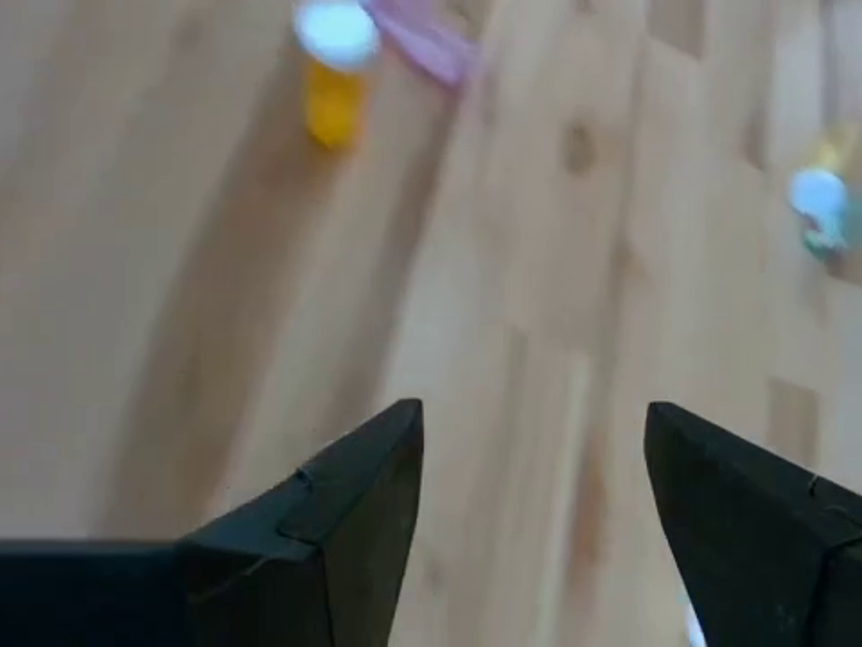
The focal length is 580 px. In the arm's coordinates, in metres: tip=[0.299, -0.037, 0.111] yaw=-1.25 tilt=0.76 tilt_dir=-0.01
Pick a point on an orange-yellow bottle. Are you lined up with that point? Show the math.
Orange-yellow bottle: at (338, 36)
Spot straight below the gripper: (420, 493)
Gap right in the picture: about -0.049 m
Gap up in the picture: about 0.153 m
Picture right, in the arm's axes = (cos(yaw), sin(yaw)) = (cos(-1.25), sin(-1.25)) = (0.315, -0.949)
Picture up, in the arm's axes = (-sin(yaw), cos(yaw)) = (0.949, 0.315)
Move = gap right * picture right + gap up * picture up = -0.049 * (0.315, -0.949) + 0.153 * (0.949, 0.315) = (0.130, 0.095) m
Goal = tip + move = (0.299, -0.037) + (0.130, 0.095) = (0.429, 0.058) m
Length of the move = sqrt(0.130^2 + 0.095^2) = 0.161 m
Lined up (within 0.02 m)? 0.161 >= 0.02, so no
